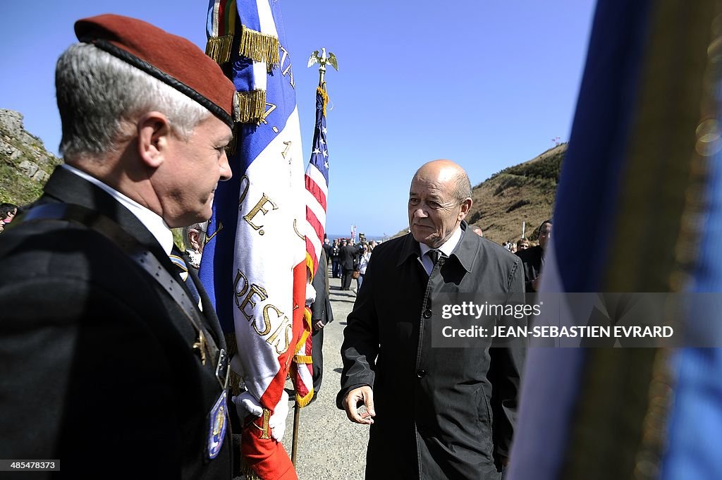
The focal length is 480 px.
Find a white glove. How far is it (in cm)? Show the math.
Position in the image: (279, 418)
Edge pixels: (275, 440), (284, 390)
Size in pixels = sqrt((284 - 275)^2 + (440 - 390)^2) = 51 px
Real size: about 10.5 cm
Distance from the camera = focal length * real size / size in pixels = 480 * 10.5 / 51 = 98.8 cm
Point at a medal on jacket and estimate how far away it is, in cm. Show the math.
Position in the image: (217, 426)
Edge pixels: (212, 457), (223, 390)
Size in pixels = sqrt((223 - 212)^2 + (457 - 390)^2) = 68 px
Real size: about 8.9 cm
Distance from the camera = focal length * real size / size in pixels = 480 * 8.9 / 68 = 62.8 cm
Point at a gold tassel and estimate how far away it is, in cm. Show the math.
Position in the image: (259, 47)
Edge pixels: (240, 32), (279, 63)
Size in pixels = sqrt((279 - 240)^2 + (63 - 32)^2) = 50 px
Real size: about 10.8 cm
Distance from the camera = focal length * real size / size in pixels = 480 * 10.8 / 50 = 103.7 cm
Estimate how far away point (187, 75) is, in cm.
64.2
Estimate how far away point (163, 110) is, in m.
0.618
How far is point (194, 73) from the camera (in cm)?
65.1
